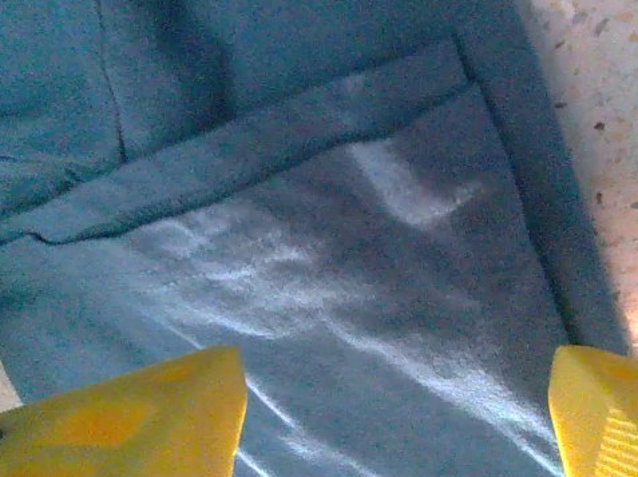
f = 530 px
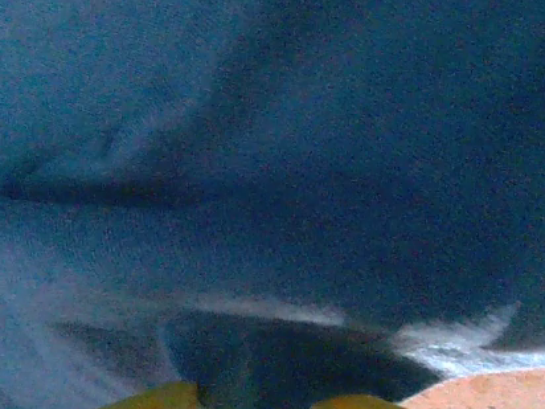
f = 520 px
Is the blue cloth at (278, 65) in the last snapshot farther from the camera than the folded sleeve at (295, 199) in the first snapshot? Nope.
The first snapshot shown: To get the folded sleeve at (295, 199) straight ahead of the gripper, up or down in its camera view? Up.
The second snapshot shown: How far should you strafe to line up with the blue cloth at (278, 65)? Right by 0.2 inches.
